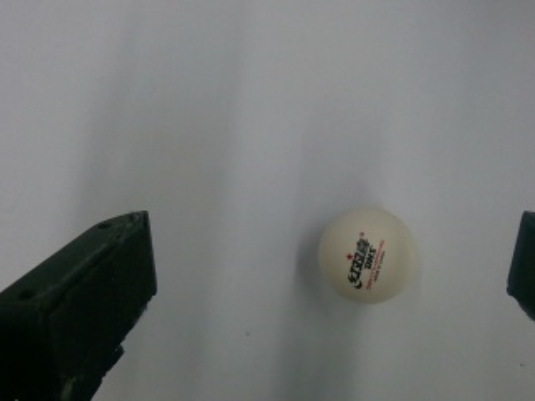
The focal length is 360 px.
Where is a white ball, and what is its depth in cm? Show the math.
Pixel: (366, 244)
Edge pixels: (335, 222), (402, 289)
Apparent size = √((402 − 335)² + (289 − 222)²) = 95 px
Real size ≈ 3.8 cm
Distance = focal length × real size ÷ apparent size = 360 × 3.8 ÷ 95 = 14.4 cm
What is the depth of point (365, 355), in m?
0.176
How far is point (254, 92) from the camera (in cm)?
19.5
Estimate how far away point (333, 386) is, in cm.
17.5
